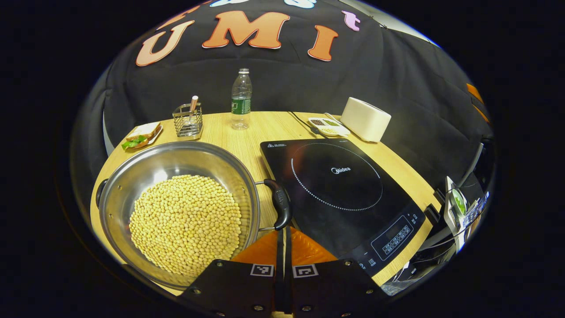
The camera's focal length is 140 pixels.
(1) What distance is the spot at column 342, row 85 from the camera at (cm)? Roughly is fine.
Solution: 68
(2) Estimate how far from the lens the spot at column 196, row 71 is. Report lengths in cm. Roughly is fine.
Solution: 43
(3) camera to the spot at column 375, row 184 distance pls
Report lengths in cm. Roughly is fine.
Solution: 24
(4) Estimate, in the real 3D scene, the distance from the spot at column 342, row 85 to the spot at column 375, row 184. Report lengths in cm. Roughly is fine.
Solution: 72
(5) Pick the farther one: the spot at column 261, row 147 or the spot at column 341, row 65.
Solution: spot at column 341, row 65
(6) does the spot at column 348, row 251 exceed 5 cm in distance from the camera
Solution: yes
